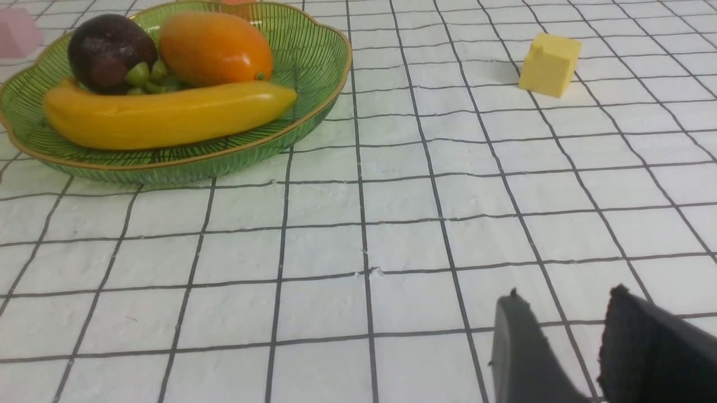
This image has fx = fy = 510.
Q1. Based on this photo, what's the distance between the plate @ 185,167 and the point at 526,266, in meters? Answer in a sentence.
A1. I'd say 0.205 metres.

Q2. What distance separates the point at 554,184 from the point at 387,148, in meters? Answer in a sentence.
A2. I get 0.114 metres.

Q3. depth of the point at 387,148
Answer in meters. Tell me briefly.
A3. Looks like 0.360 metres.

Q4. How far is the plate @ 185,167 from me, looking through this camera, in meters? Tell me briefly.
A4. Somewhere near 0.304 metres.

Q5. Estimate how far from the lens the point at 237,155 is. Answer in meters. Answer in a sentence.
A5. I'd say 0.309 metres.

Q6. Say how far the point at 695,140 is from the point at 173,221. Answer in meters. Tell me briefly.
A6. About 0.353 metres, straight-line.

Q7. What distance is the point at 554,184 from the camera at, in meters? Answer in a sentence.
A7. It's 0.325 metres away.

